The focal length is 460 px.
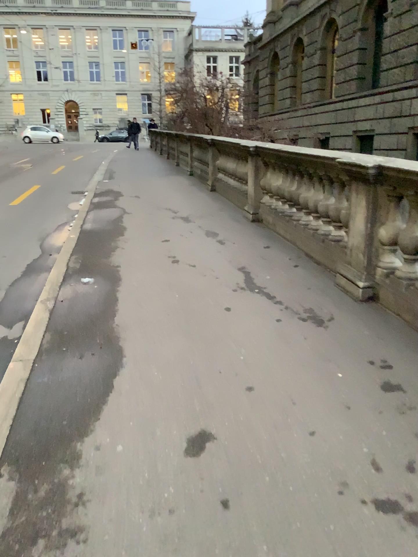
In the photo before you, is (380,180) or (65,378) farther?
(380,180)

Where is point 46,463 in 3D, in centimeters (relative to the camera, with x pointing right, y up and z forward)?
(-72, -85, 205)

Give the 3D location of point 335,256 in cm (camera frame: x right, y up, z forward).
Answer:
(112, 14, 407)

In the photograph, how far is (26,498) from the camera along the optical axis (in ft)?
6.09

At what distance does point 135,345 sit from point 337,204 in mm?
2276

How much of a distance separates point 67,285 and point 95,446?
2352 mm

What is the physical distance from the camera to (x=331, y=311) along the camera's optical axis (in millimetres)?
3471

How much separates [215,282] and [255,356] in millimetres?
1345

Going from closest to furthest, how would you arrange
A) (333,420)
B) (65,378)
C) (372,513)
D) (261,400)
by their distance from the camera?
(372,513), (333,420), (261,400), (65,378)

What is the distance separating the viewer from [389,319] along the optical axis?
10.8ft

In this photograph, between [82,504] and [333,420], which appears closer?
[82,504]

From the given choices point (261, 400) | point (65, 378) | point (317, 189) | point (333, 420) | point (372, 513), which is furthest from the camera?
point (317, 189)

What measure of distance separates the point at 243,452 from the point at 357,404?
27.0 inches

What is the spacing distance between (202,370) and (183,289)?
1.34 metres

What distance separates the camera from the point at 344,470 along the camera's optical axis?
1.95 metres

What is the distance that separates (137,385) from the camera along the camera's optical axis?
104 inches

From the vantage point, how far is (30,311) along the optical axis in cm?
388

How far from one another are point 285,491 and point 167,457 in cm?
54

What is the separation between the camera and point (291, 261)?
469 centimetres

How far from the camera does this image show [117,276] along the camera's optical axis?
173 inches

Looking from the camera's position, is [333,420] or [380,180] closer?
[333,420]

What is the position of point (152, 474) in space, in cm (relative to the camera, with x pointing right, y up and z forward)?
(-24, -87, 198)

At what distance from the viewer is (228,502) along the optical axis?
5.99 feet
